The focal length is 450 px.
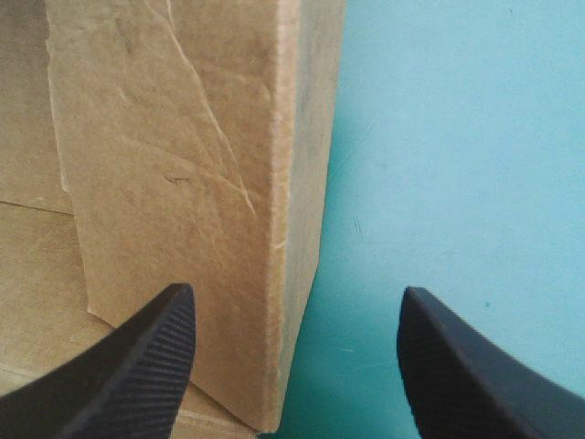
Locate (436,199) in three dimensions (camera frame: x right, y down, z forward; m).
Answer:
(0.079, 0.001, 0.248)

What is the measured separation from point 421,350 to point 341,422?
0.150 meters

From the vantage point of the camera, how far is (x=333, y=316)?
24.3 cm

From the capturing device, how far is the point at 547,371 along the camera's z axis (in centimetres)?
22.1

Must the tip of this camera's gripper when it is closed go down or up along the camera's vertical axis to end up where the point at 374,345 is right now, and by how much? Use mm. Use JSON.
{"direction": "down", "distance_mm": 44}

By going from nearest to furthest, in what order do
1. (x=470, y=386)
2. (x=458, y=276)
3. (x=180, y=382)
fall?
1. (x=470, y=386)
2. (x=180, y=382)
3. (x=458, y=276)

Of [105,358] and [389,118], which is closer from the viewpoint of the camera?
[105,358]

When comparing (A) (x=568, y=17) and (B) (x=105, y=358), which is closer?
(B) (x=105, y=358)

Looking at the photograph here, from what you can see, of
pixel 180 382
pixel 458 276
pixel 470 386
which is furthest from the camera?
pixel 458 276

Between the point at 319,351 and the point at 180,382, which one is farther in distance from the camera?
the point at 319,351

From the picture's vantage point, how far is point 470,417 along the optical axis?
3.10 inches

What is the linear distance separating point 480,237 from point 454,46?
0.113 metres

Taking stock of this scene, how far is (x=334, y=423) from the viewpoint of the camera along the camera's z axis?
0.758 feet

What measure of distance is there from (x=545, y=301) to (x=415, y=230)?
2.79 inches

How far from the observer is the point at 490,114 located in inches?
9.99

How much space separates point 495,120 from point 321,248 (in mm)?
120

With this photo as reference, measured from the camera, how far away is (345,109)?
26.8cm

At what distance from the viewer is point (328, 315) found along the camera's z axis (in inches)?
9.57

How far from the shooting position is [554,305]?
0.747 feet

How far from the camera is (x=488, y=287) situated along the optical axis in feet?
0.768

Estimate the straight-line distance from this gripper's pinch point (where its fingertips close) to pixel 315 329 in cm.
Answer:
12.7

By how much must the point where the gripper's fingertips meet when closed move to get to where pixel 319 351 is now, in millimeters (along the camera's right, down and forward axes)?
(13, 49, 117)

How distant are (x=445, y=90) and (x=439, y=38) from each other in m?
0.033

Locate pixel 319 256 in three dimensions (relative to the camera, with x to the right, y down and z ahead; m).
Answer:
(0.015, 0.032, 0.250)

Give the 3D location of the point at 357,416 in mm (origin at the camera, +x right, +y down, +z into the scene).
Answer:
(33, 110, 230)

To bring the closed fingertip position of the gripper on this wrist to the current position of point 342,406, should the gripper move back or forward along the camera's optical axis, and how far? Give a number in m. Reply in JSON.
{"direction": "forward", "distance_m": 0.110}

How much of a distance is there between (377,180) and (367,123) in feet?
0.115
